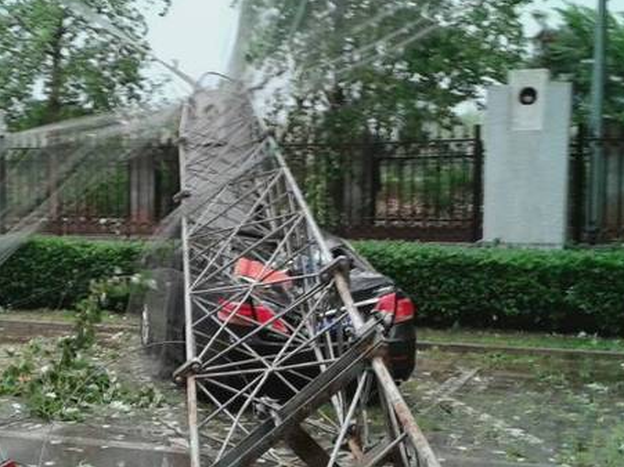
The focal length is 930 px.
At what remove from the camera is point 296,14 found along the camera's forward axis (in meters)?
7.94

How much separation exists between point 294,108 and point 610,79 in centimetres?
1031

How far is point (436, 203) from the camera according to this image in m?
12.9

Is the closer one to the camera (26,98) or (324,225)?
(324,225)

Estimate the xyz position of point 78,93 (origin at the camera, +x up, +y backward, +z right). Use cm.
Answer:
(242, -1575, -402)

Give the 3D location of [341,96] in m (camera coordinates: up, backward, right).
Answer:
(1.93, -13.25, 0.39)

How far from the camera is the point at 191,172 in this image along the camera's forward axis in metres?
7.79

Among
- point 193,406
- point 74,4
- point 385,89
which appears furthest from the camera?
point 385,89

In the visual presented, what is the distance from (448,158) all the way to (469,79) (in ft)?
10.8

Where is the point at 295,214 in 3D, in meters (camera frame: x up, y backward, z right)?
(0.13, -6.47, -0.12)

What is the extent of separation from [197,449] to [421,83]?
11557mm

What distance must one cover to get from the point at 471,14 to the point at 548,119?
2576 mm

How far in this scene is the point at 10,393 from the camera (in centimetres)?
747

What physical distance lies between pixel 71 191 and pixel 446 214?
18.5ft

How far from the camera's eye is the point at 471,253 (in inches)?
440

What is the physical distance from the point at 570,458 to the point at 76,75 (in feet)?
38.5

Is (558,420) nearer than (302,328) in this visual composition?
No

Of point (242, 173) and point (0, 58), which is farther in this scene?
point (0, 58)

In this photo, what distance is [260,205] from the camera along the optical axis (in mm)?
7150

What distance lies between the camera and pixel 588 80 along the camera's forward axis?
17828mm

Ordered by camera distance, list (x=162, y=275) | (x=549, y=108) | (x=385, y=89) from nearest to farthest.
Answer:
(x=162, y=275) < (x=549, y=108) < (x=385, y=89)

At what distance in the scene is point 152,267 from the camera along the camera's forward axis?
7542 mm

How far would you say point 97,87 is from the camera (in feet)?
50.6
